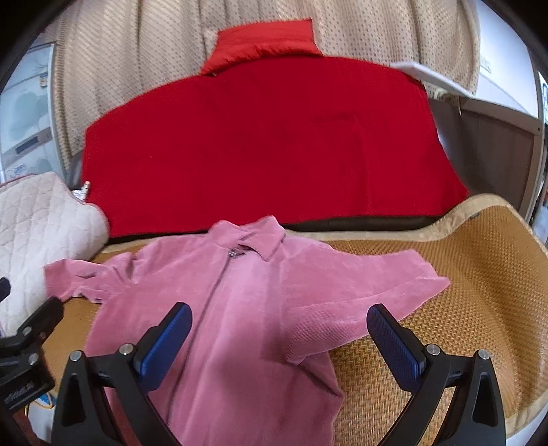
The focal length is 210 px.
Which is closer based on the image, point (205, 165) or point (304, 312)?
point (304, 312)

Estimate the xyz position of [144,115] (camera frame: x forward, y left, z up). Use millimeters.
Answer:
(538, 479, 448)

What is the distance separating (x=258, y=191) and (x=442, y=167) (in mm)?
572

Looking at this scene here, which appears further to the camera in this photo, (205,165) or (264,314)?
(205,165)

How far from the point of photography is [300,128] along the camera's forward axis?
496 millimetres

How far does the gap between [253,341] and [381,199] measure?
0.433 m

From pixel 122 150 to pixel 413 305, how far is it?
3.046 ft

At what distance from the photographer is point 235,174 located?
1.731 ft

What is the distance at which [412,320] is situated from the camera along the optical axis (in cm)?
25.4

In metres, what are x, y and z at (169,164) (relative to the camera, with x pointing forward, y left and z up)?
(0.542, 0.325, 0.231)

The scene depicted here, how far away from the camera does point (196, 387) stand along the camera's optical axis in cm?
19.3

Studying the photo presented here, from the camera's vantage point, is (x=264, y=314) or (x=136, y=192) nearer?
(x=264, y=314)

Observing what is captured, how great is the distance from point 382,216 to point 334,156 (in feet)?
0.632

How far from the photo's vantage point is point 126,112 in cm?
54.2

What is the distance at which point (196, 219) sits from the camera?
0.539 m

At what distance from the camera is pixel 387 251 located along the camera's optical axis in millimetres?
395

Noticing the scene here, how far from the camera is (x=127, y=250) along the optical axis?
46.6cm

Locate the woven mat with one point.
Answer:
(480, 274)
